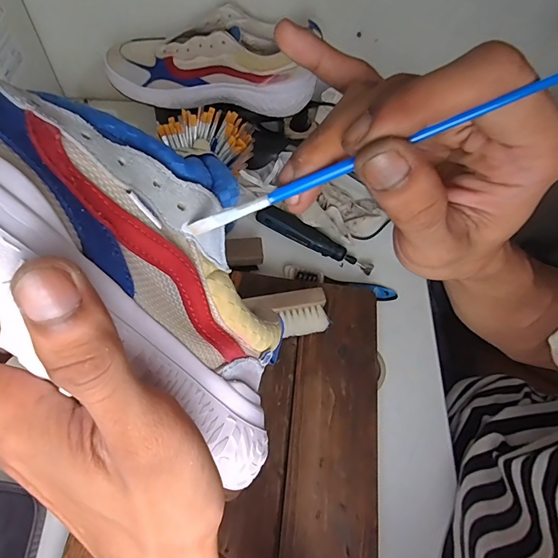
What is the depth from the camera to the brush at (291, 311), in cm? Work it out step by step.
Edges: (244, 303), (323, 291)
Real size parallel to the image plane ≈ 9.1 cm
Apparent size = √((323 - 244)² + (303 - 291)²) = 80 px
Focal length ≈ 390 px
Distance from the camera = focal length × real size / apparent size = 390 × 9.1 / 80 = 44.4 cm
